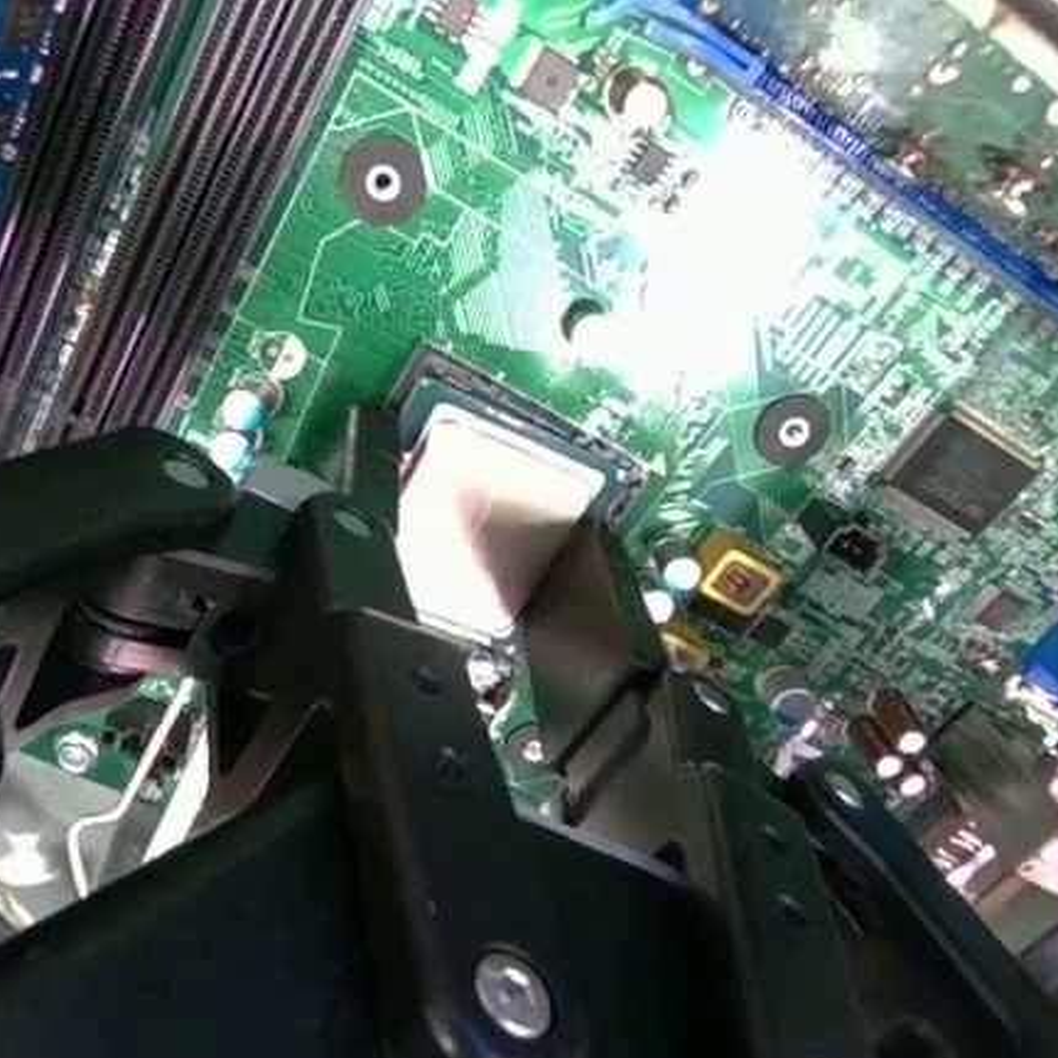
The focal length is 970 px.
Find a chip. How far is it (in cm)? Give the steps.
Location: (961, 470)
Edge pixels: (928, 516), (993, 430)
Size in the image = sqrt((993 - 928)^2 + (516 - 430)^2) = 108 px
True size: about 1.7 cm
Depth = focal length * true size / size in the image = 970 * 1.7 / 108 = 15.3 cm
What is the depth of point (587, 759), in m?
0.13
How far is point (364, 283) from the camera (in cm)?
14.4
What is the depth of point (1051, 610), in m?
0.17
